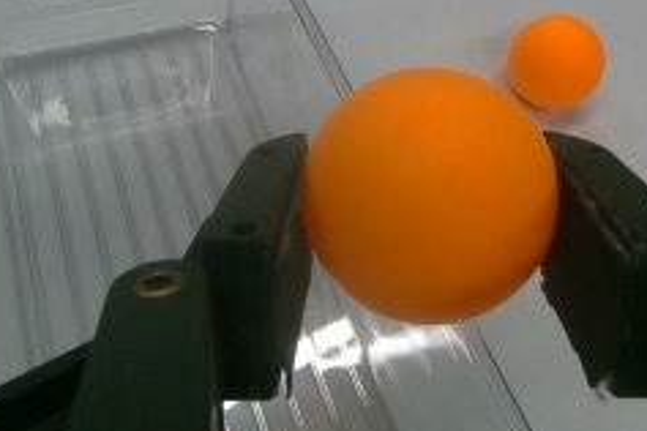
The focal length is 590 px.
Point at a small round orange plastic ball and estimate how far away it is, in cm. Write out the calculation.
Pixel: (555, 58)
Opposite edges: (509, 61), (604, 61)
Apparent size = 604 - 509 = 95 px
True size: about 3.8 cm
Depth = focal length * true size / apparent size = 590 * 3.8 / 95 = 23.6 cm
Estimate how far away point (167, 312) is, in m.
0.064
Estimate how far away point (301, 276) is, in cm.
8.7
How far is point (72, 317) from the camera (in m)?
0.180
